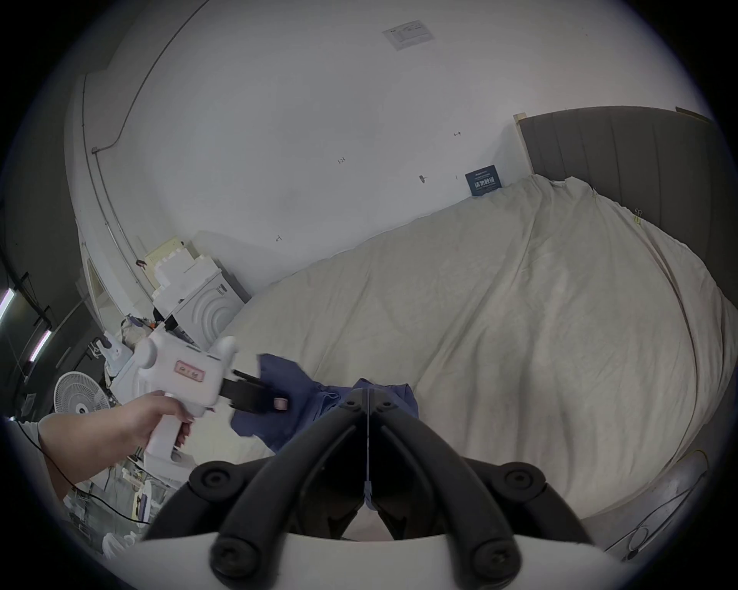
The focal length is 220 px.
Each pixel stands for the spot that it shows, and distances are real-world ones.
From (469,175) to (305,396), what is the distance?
118.2 cm

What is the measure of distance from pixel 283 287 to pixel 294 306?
1.307ft

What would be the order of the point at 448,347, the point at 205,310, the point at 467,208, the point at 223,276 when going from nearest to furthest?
the point at 448,347 → the point at 467,208 → the point at 205,310 → the point at 223,276

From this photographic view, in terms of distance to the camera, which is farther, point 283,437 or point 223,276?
point 223,276

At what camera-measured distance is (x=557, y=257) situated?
1.135 ft

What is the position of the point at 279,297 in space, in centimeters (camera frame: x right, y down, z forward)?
(-48.0, 1.0, 110.2)

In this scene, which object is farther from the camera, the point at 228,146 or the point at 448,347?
the point at 228,146

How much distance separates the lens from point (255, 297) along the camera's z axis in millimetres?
1395

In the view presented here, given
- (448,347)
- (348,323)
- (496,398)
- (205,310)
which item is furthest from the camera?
(205,310)

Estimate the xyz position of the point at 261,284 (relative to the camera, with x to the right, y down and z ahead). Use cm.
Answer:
(-86.9, -8.4, 161.8)

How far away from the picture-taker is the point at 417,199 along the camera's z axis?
1081 mm

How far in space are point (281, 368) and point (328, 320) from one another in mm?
312

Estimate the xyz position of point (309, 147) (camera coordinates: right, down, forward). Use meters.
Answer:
(-0.328, -0.812, 0.996)

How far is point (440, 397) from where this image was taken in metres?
0.291

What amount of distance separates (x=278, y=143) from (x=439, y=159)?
35.48 inches

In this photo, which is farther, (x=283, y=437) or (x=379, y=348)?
(x=379, y=348)

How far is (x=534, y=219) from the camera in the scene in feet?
1.562

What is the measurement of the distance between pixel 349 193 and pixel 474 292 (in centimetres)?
95.4

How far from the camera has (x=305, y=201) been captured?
1182 millimetres

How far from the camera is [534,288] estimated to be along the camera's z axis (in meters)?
0.337

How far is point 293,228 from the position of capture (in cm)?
129.6

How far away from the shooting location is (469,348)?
32.9 centimetres

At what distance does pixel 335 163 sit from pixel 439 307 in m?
1.000
